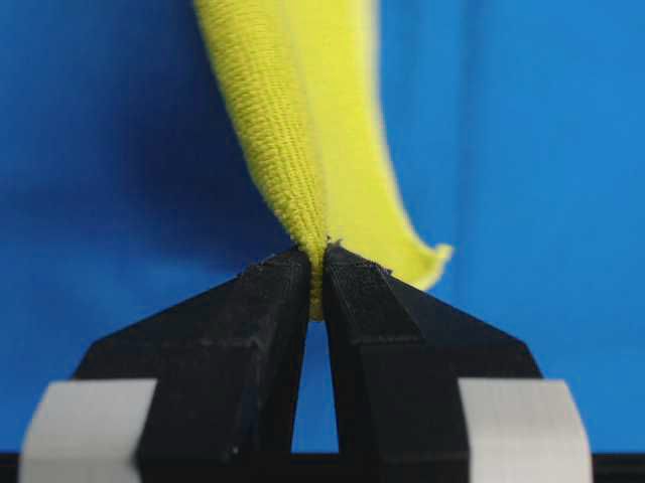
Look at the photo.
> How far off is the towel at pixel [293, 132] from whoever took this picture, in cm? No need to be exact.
~16 centimeters
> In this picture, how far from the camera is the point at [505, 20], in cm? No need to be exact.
~29 centimeters
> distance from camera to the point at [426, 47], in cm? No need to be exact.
~29 centimeters
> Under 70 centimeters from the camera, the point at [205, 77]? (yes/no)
yes
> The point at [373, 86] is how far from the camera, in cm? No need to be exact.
~28 centimeters
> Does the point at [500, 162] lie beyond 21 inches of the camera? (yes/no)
no
